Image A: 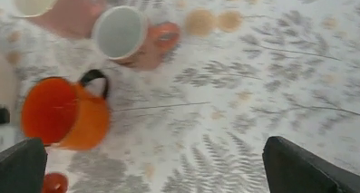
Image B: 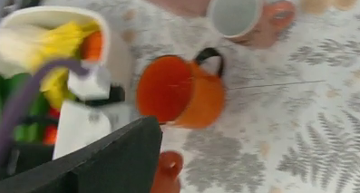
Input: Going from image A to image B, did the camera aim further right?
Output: no
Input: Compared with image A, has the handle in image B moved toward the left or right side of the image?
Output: right
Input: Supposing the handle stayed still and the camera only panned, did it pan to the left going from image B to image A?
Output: no
